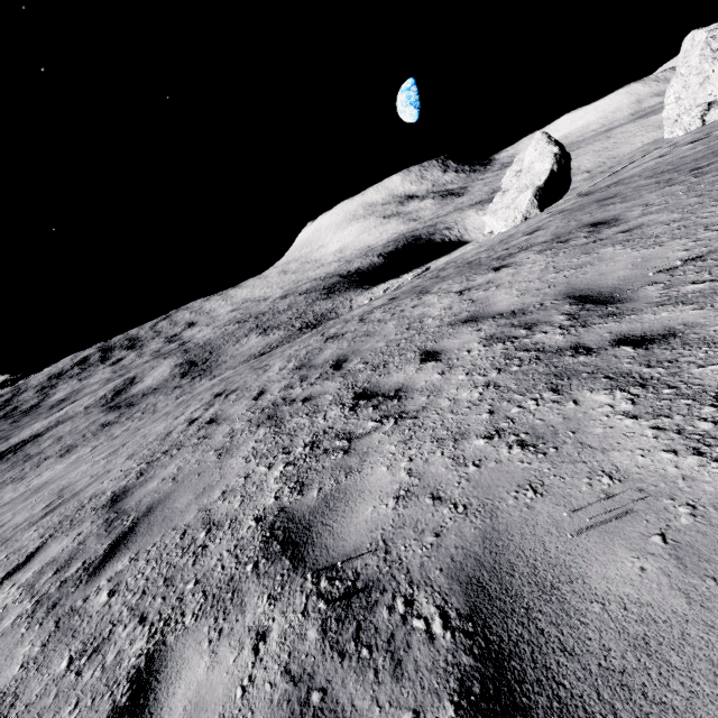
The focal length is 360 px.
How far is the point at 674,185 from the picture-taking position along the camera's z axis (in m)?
7.19

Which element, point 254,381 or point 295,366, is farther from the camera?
point 254,381

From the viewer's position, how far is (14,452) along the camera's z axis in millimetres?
67250

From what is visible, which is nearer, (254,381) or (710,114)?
(254,381)

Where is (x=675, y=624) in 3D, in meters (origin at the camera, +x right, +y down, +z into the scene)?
(1.07, 0.90, 1.21)

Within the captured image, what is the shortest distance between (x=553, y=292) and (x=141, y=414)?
5940 cm

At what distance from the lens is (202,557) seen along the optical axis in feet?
9.39

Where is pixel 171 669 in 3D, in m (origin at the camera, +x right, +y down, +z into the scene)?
(-1.04, 1.71, 1.98)

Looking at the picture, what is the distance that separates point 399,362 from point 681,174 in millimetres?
8424

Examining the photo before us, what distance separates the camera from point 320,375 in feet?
21.7

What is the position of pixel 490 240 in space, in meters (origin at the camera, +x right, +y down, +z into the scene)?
(9.20, -8.26, 25.06)

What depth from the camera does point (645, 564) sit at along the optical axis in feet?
4.65

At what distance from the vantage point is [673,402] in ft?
7.00

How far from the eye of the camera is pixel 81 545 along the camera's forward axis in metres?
4.20

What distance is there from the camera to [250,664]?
1.78 meters

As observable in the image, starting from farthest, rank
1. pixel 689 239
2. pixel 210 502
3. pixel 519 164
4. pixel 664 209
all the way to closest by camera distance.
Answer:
pixel 519 164
pixel 664 209
pixel 689 239
pixel 210 502

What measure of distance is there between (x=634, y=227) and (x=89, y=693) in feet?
26.9

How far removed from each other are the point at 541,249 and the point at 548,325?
4.29 metres

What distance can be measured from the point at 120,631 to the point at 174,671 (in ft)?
2.76

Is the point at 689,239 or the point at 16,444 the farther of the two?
the point at 16,444

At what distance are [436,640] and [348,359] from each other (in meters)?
5.41

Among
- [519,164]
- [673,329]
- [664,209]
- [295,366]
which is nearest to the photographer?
[673,329]

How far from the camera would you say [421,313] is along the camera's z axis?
297 inches
